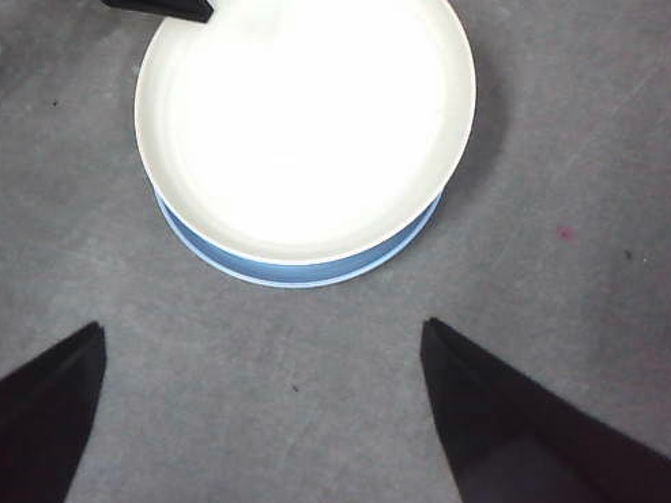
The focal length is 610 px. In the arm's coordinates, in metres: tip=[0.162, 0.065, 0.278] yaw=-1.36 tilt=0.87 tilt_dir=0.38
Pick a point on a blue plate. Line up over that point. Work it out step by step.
Blue plate: pixel (308, 276)
Spot straight below the gripper: (346, 455)
Gap right in the picture ~ -0.016 m
Gap up in the picture ~ 0.101 m
Picture right, in the arm's axes = (cos(yaw), sin(yaw)) = (cos(-1.36), sin(-1.36)) = (0.209, -0.978)
Picture up, in the arm's axes = (-sin(yaw), cos(yaw)) = (0.978, 0.209)
Move = gap right * picture right + gap up * picture up = -0.016 * (0.209, -0.978) + 0.101 * (0.978, 0.209) = (0.095, 0.037) m
Goal = tip + move = (0.162, 0.065) + (0.095, 0.037) = (0.257, 0.102) m
Distance to move = sqrt(0.095**2 + 0.037**2) = 0.102 m
Lined up before the move (within 0.02 m)? 0.102 >= 0.02, so no
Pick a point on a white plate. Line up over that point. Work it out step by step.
White plate: pixel (304, 120)
Spot straight below the gripper: (346, 455)
Gap right in the picture ~ -0.012 m
Gap up in the picture ~ 0.195 m
Picture right, in the arm's axes = (cos(yaw), sin(yaw)) = (cos(-1.36), sin(-1.36)) = (0.209, -0.978)
Picture up, in the arm's axes = (-sin(yaw), cos(yaw)) = (0.978, 0.209)
Move = gap right * picture right + gap up * picture up = -0.012 * (0.209, -0.978) + 0.195 * (0.978, 0.209) = (0.188, 0.052) m
Goal = tip + move = (0.162, 0.065) + (0.188, 0.052) = (0.350, 0.117) m
Distance to move = sqrt(0.188**2 + 0.052**2) = 0.195 m
Lined up before the move (within 0.02 m)? 0.195 >= 0.02, so no
